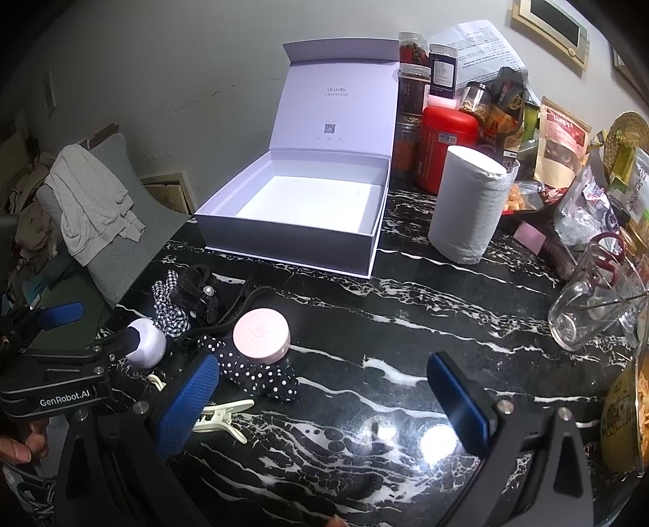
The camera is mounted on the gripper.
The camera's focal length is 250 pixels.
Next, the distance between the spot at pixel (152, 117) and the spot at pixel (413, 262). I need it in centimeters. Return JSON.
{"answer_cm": 102.3}
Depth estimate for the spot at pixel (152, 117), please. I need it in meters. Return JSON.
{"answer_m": 0.631}
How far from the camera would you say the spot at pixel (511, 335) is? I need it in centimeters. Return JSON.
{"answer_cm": 20.8}
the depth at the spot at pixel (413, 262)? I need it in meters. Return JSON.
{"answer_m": 0.286}
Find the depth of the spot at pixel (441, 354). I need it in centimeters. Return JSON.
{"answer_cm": 10.1}
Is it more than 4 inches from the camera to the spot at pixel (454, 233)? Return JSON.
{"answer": true}
